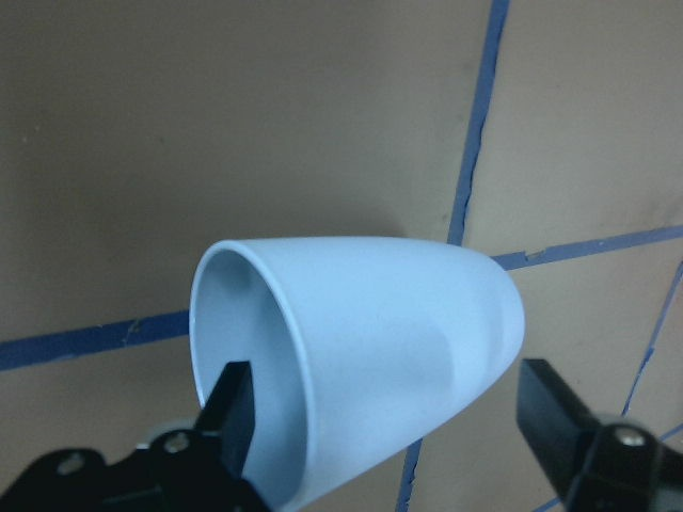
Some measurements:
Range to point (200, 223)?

Estimated at 16.6 centimetres.

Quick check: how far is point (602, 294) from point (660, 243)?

Close to 6.0 centimetres.

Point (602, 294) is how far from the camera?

Close to 32.6 centimetres.

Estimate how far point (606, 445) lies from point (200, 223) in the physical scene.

About 13.0 centimetres, straight-line.

